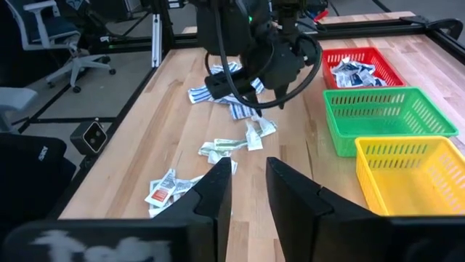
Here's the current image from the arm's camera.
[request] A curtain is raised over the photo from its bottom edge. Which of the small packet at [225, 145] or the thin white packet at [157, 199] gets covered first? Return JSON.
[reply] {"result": "the thin white packet"}
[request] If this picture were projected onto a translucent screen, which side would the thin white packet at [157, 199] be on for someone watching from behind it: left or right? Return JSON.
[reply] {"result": "right"}
